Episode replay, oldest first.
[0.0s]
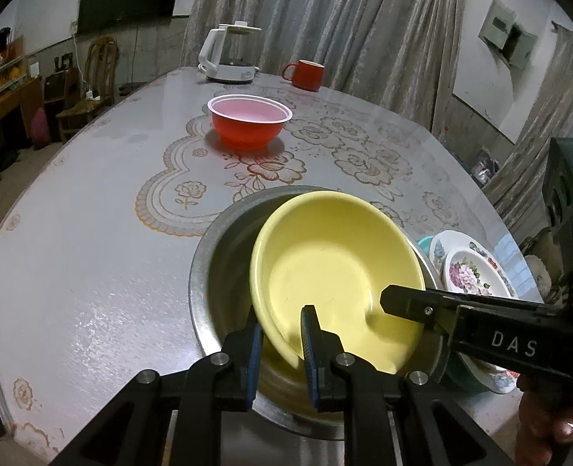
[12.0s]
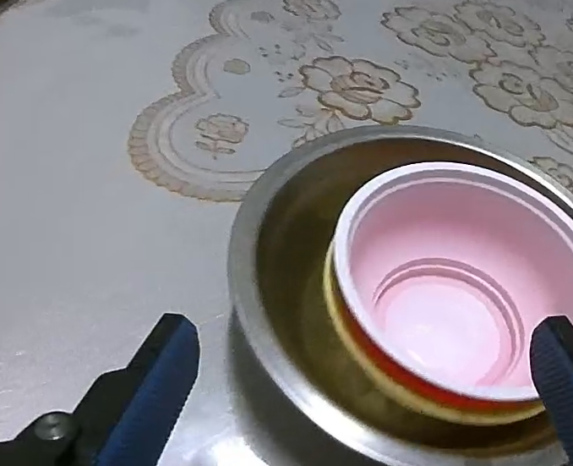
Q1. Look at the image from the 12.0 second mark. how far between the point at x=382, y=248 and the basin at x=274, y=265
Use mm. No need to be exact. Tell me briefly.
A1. 56 millimeters

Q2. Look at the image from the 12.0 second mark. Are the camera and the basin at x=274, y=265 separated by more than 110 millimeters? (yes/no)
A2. yes

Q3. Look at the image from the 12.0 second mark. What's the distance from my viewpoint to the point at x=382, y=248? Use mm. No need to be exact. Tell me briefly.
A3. Roughly 232 millimeters.

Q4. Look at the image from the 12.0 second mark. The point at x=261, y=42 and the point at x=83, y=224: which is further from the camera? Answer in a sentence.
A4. The point at x=261, y=42 is further.

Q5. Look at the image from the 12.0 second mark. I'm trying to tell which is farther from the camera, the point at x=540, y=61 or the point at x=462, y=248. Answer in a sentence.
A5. The point at x=540, y=61 is farther.

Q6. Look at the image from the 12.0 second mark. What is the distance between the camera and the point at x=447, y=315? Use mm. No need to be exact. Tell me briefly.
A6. Approximately 236 millimeters.

